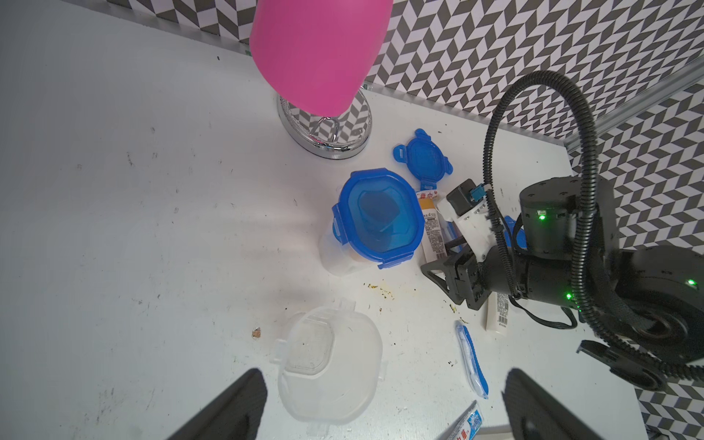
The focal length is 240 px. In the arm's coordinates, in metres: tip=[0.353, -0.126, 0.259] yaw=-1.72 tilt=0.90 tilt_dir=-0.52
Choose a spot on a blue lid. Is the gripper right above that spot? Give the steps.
Blue lid: at (380, 220)
Spot straight below the gripper: (292, 344)
Error right in the image ≈ 0.051 m
Error up in the image ≈ 0.107 m
Image right, in the arm's axes = (cos(yaw), sin(yaw)) = (cos(-1.72), sin(-1.72)) = (-0.149, -0.989)
Image up, in the arm's axes = (-sin(yaw), cos(yaw)) = (0.989, -0.149)
Move = error right * image right + error up * image up = 0.051 * (-0.149, -0.989) + 0.107 * (0.989, -0.149) = (0.098, -0.066) m
Goal = tip + move = (0.353, -0.126) + (0.098, -0.066) = (0.451, -0.192) m
Distance to move = sqrt(0.098^2 + (-0.066)^2) = 0.118 m
Lined up (within 0.02 m)? 0.118 >= 0.02, so no
